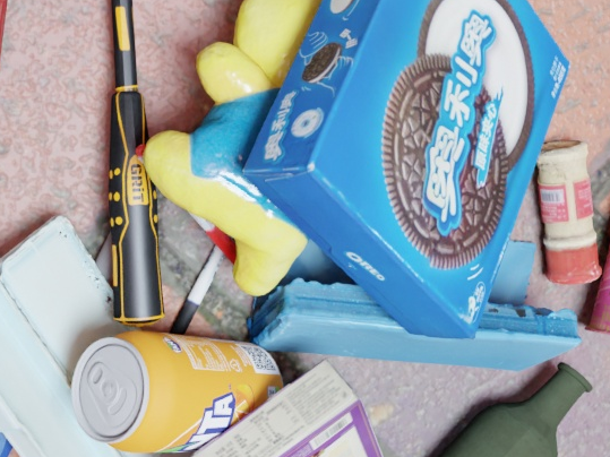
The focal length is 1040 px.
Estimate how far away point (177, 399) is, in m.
0.67
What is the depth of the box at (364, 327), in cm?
77.8
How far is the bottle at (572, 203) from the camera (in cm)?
80.4
